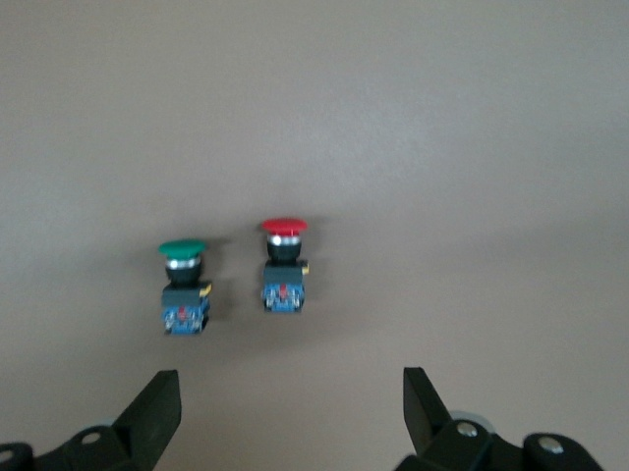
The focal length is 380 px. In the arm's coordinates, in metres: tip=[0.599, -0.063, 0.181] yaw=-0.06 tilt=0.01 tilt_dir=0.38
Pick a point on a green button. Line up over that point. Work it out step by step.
Green button: at (184, 284)
Going straight down, the gripper lands at: (299, 285)
Offset right in the picture ≈ -0.100 m
Offset up in the picture ≈ 0.001 m
Picture right, in the arm's axes = (cos(yaw), sin(yaw)) = (cos(-0.06), sin(-0.06)) = (0.998, -0.060)
Picture up, in the arm's axes = (-sin(yaw), cos(yaw)) = (0.060, 0.998)
Move = offset right · picture right + offset up · picture up = -0.100 · (0.998, -0.060) + 0.001 · (0.060, 0.998) = (-0.100, 0.007) m
New position = tip + move = (0.599, -0.063) + (-0.100, 0.007) = (0.499, -0.056) m
Length of the move = √((-0.100)² + 0.007²) = 0.100 m
Lined up already (within 0.02 m)? 0.100 ≥ 0.02, so no
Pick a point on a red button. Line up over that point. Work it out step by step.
Red button: at (282, 264)
Going straight down, the gripper lands at: (299, 285)
Offset right in the picture ≈ -0.015 m
Offset up in the picture ≈ 0.017 m
Picture right, in the arm's axes = (cos(yaw), sin(yaw)) = (cos(-0.06), sin(-0.06)) = (0.998, -0.060)
Picture up, in the arm's axes = (-sin(yaw), cos(yaw)) = (0.060, 0.998)
Move = offset right · picture right + offset up · picture up = -0.015 · (0.998, -0.060) + 0.017 · (0.060, 0.998) = (-0.014, 0.018) m
New position = tip + move = (0.599, -0.063) + (-0.014, 0.018) = (0.585, -0.045) m
Length of the move = √((-0.014)² + 0.018²) = 0.023 m
Lined up already (within 0.02 m)? 0.023 ≥ 0.02, so no
